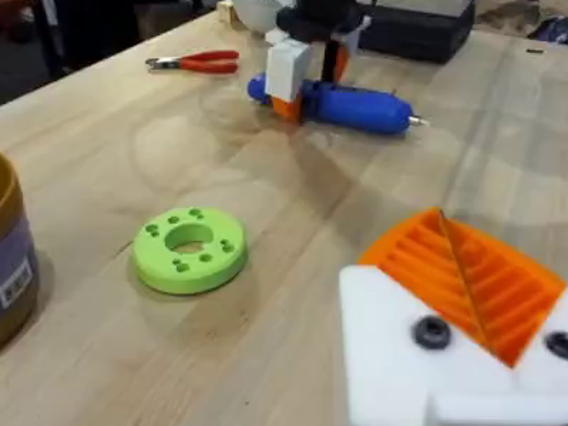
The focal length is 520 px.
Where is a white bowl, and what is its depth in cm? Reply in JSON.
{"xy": [256, 7], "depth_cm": 81.9}
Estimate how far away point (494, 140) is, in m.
0.599
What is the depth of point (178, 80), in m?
0.716
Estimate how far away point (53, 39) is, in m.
2.756
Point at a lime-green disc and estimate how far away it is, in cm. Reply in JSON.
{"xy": [181, 272], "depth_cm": 38.7}
